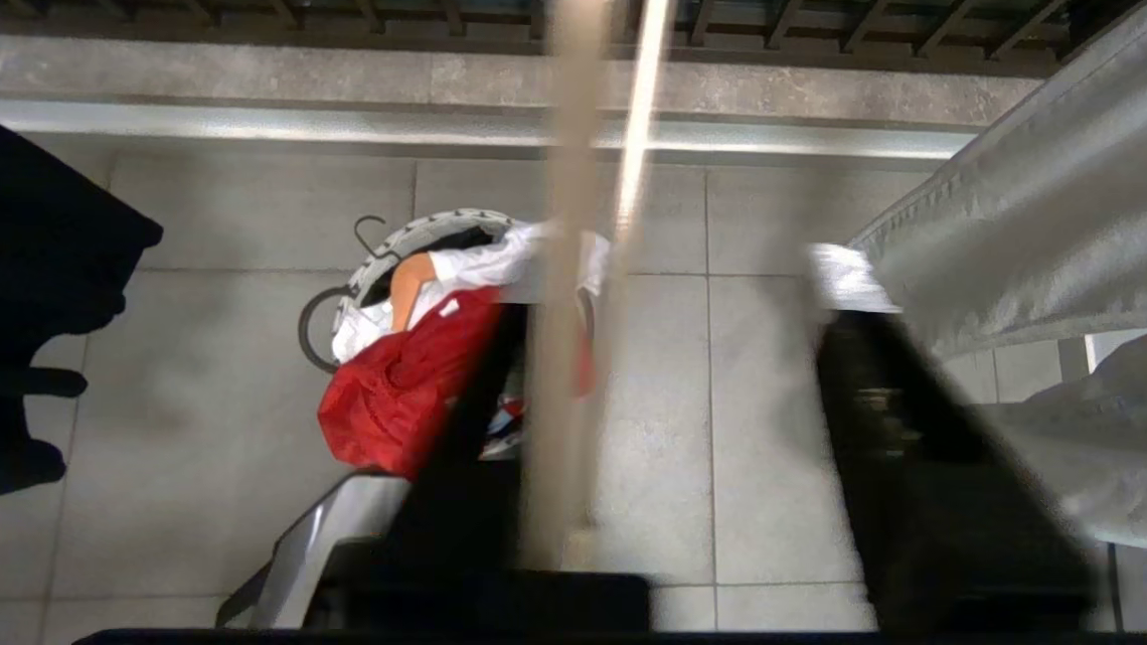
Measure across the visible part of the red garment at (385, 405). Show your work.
Real size: about 26.9 cm
Edge pixels: (353, 464), (445, 298)
Apparent size = sqrt((445 - 353)^2 + (464 - 298)^2) = 190 px
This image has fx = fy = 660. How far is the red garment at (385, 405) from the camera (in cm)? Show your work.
Distance from the camera = focal length * real size / apparent size = 660 * 26.9 / 190 = 93.4 cm
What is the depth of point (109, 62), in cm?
103.6
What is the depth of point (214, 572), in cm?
116.6
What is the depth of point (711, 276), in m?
1.302
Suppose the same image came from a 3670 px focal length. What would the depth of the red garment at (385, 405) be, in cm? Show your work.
Distance from the camera = focal length * real size / apparent size = 3670 * 26.9 / 190 = 519.6 cm
